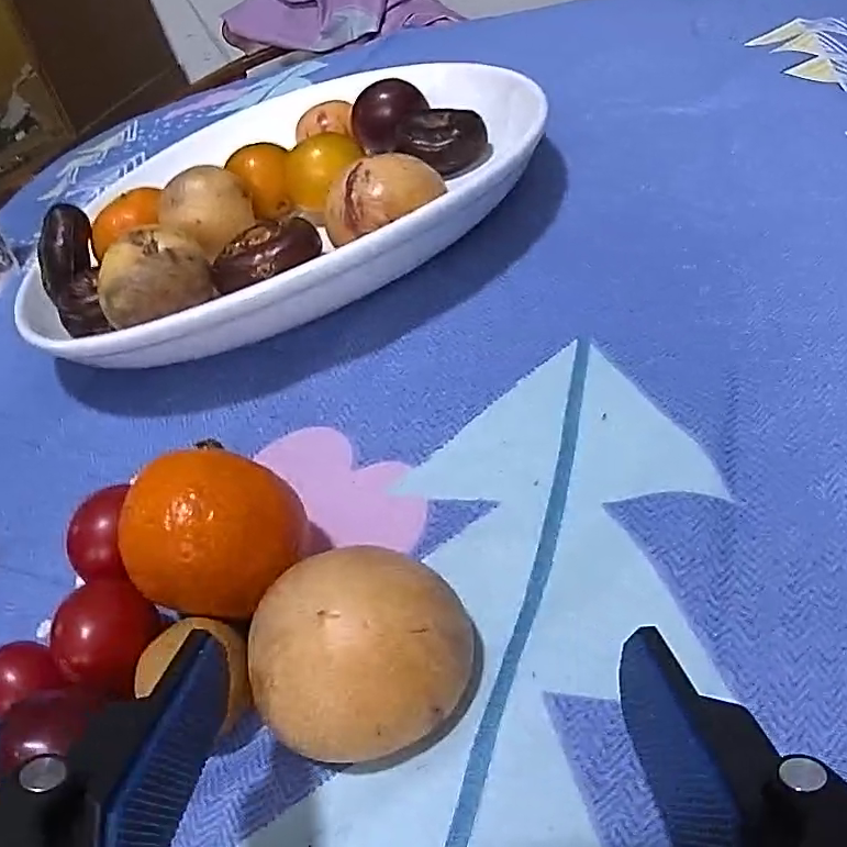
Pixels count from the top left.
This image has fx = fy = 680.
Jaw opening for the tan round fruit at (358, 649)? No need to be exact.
0.04 metres.
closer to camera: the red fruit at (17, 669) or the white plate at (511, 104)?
The red fruit.
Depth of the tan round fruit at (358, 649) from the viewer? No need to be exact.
0.12 metres.
